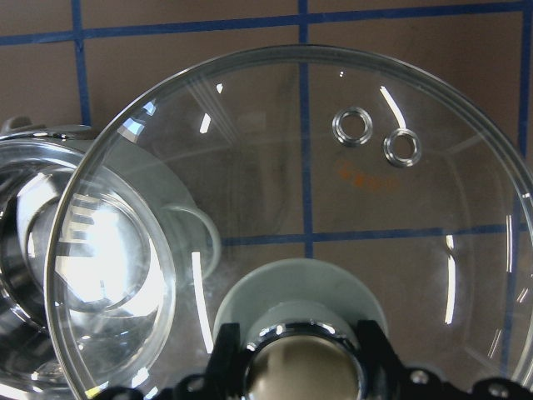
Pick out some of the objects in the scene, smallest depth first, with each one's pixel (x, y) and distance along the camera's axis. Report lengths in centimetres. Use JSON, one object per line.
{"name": "metal ring", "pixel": [337, 131], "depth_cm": 22.0}
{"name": "metal ring", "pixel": [415, 157], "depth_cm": 22.6}

